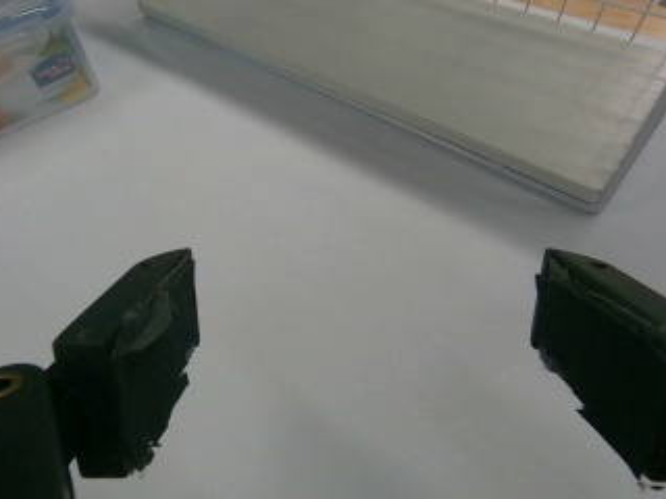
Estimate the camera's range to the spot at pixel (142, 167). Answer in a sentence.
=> The depth is 27.9 cm.
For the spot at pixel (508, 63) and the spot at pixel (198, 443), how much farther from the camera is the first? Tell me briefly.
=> Roughly 12.2 cm farther from the camera.
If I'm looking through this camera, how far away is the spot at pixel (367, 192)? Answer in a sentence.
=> I'd estimate 26.0 cm.
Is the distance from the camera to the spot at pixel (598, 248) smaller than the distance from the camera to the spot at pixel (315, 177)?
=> yes
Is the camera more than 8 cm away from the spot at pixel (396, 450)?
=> yes
